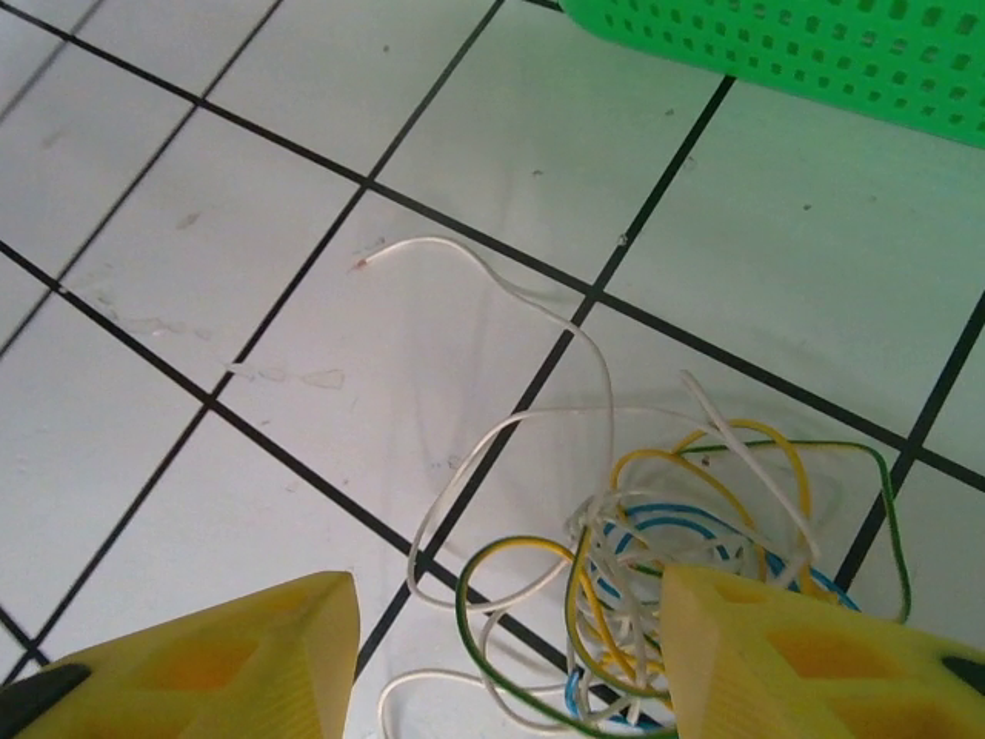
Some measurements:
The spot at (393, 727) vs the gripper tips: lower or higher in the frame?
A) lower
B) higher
A
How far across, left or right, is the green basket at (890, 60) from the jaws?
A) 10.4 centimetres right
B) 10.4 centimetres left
A
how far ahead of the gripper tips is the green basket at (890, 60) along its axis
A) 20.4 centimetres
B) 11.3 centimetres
B
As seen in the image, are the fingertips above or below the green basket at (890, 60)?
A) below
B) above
A
